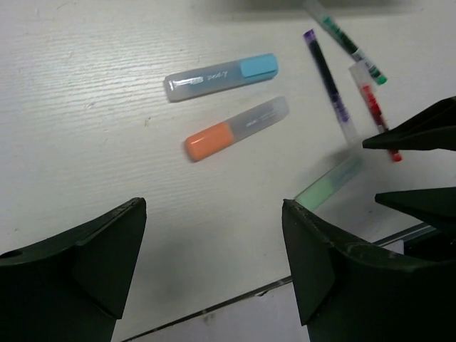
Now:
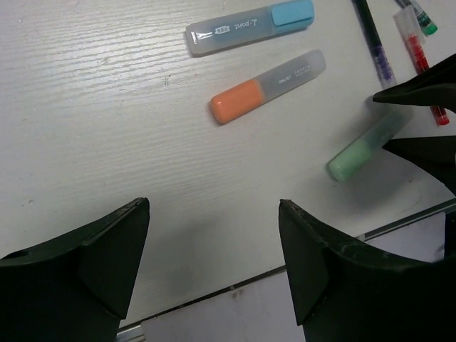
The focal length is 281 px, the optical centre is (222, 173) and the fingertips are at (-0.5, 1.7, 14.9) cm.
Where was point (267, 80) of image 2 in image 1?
[236, 123]
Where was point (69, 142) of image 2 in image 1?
[56, 177]
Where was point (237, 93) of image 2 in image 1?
[209, 134]
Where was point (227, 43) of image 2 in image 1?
[201, 91]
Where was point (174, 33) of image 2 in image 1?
[155, 82]
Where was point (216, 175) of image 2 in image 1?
[191, 206]
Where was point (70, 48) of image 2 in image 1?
[61, 94]
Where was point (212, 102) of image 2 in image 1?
[187, 142]
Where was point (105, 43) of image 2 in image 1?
[92, 90]
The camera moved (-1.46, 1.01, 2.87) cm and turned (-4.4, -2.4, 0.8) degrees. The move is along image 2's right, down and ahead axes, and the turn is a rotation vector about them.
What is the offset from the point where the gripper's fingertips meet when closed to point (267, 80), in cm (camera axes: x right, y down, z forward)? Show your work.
Match in image 1: (236, 123)
Lens distortion: small
Without the rotation = (236, 123) rotated by (4.4, 2.4, -0.8) degrees = (247, 100)
Shift in x = 247 − 267 = -20 px
Pixels from centre = 247 − 222 = 25 px
Depth = (focal length × move right − pixels from centre × move ahead) ÷ shift = (281 × (-1.46) − 25 × 2.87) ÷ (-20) = (-410.26 − 71.75) ÷ (-20) = -482.01 ÷ (-20) = 24.1 cm
Right of the camera = (x − centre x) × depth ÷ focal length = (267 − 222) × 24.1 ÷ 281 = 3.9 cm
Down from the camera = (y − centre y) × depth ÷ focal length = (80 − 173) × 24.1 ÷ 281 = -8.0 cm
Offset = (right, down, depth) − fingertips = (3.9, -8.0, 24.1) − (-0.5, 1.7, 14.9) = (4.4, -9.7, 9.2) cm
If I closed now, would that point be between the fingertips? no
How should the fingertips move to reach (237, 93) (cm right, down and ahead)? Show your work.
Match in image 1: (209, 134)
Lens distortion: small
Without the rotation = (209, 134) rotated by (4.4, 2.4, -0.8) degrees = (220, 112)
Shift in y = 112 − 93 = 19 px
Pixels from centre = 112 − 173 = -61 px
Depth = (focal length × move down − pixels from centre × move ahead) ÷ shift = (281 × 1.01 − (-61) × 2.87) ÷ 19 = (283.81 − (-175.07)) ÷ 19 = 458.88 ÷ 19 = 24.2 cm
Right of the camera = (x − centre x) × depth ÷ focal length = (237 − 222) × 24.2 ÷ 281 = 1.3 cm
Down from the camera = (y − centre y) × depth ÷ focal length = (93 − 173) × 24.2 ÷ 281 = -6.9 cm
Offset = (right, down, depth) − fingertips = (1.3, -6.9, 24.2) − (-0.5, 1.7, 14.9) = (1.8, -8.6, 9.3) cm
If I closed now, would that point be between the fingertips? no
